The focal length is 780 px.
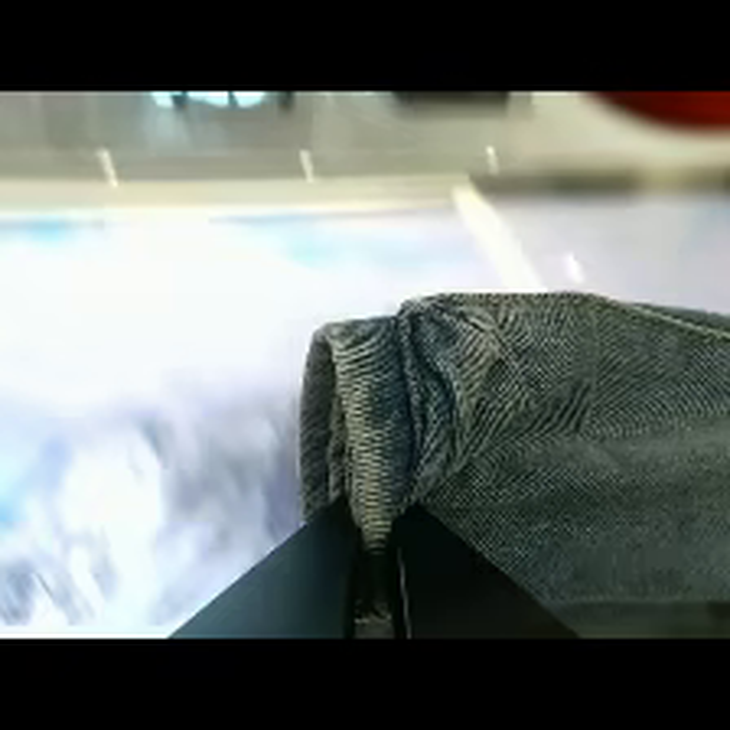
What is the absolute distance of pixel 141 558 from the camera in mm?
604

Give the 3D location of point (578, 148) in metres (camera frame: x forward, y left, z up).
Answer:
(1.160, -0.353, 0.341)

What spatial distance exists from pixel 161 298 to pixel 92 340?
0.309 ft

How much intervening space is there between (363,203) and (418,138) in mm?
198

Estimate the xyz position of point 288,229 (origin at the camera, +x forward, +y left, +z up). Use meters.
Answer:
(0.946, 0.063, 0.179)

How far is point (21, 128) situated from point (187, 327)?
1.447ft

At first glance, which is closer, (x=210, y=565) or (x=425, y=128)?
(x=210, y=565)

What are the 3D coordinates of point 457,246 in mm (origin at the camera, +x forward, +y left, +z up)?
(961, -144, 162)

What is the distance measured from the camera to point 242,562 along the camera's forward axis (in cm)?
61.8

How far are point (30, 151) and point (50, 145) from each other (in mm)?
28

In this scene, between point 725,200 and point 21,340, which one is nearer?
point 21,340

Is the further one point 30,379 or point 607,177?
point 607,177

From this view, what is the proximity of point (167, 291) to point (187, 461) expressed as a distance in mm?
244

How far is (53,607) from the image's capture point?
1.857 ft

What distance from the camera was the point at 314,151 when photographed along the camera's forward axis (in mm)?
1077

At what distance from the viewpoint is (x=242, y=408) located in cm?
73.5

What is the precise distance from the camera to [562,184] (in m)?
1.086

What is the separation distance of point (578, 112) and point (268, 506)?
900mm

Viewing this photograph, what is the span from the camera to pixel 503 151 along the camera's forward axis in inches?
44.58

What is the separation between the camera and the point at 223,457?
689mm

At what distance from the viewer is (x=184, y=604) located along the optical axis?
579 mm
